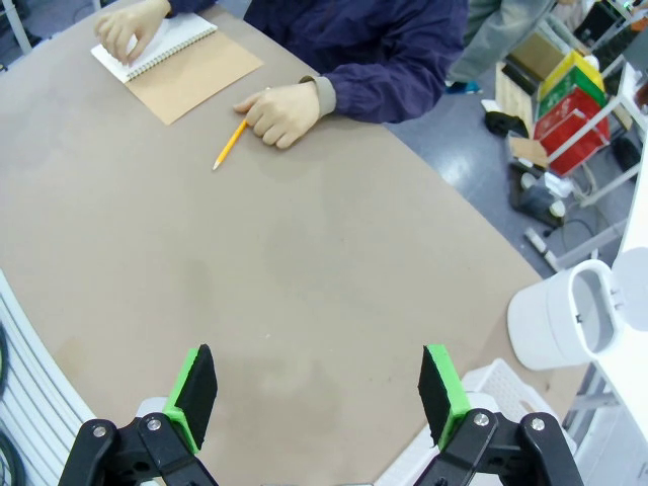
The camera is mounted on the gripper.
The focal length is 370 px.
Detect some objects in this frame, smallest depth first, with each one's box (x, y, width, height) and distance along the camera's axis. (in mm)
1. white plastic container: [507, 248, 141, 122]; 371 mm
2. white plastic basket: [462, 358, 96, 64]; 413 mm
3. spiral notebook: [91, 14, 171, 111]; 548 mm
4. red plastic crate: [535, 88, 75, 87]; 1550 mm
5. green plastic crate: [538, 67, 68, 51]; 1693 mm
6. cardboard box: [509, 137, 40, 32]; 1771 mm
7. yellow plastic crate: [540, 51, 64, 49]; 1788 mm
8. cardboard box: [510, 32, 55, 48]; 2025 mm

